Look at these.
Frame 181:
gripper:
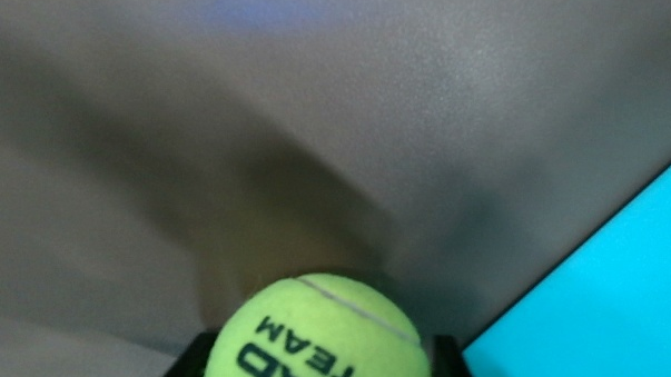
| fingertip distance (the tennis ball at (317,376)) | 51 mm. |
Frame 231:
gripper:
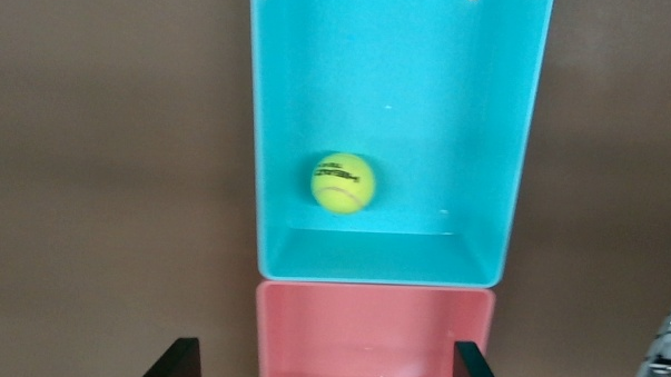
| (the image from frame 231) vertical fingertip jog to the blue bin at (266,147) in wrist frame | 75 mm up. |
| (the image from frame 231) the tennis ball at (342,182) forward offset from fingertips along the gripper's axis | 268 mm. |
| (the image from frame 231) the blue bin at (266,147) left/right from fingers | 67 mm to the left. |
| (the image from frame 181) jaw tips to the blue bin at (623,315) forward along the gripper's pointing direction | 35 mm. |
